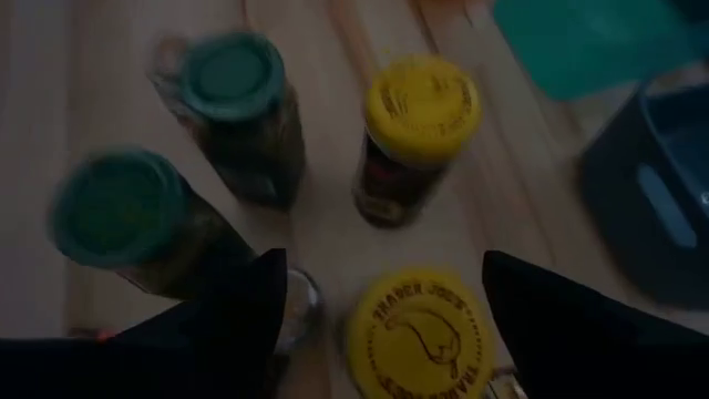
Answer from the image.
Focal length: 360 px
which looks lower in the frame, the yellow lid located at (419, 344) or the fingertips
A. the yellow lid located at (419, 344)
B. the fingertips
A

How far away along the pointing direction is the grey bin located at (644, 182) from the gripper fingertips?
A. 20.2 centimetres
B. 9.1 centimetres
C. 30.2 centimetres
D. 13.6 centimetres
B

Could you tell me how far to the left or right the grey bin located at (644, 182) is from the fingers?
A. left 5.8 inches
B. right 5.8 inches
B

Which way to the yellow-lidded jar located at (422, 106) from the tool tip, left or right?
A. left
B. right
B

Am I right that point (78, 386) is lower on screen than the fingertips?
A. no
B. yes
B

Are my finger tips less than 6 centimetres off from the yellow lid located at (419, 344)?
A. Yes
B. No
A

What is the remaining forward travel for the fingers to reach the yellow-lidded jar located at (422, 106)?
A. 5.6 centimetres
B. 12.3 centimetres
A

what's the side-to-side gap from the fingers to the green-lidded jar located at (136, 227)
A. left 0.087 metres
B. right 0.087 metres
A

